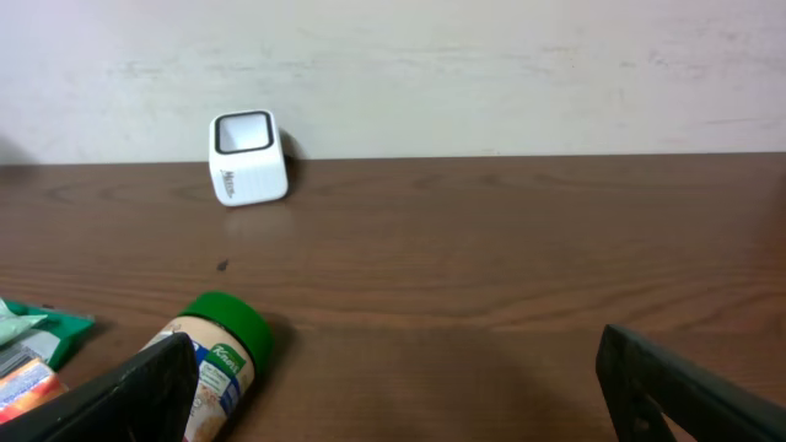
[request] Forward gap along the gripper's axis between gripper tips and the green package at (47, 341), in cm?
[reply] 15.9
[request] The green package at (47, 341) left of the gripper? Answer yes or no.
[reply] yes
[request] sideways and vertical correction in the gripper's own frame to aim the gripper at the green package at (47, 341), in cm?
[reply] left: 26.0, then down: 13.7
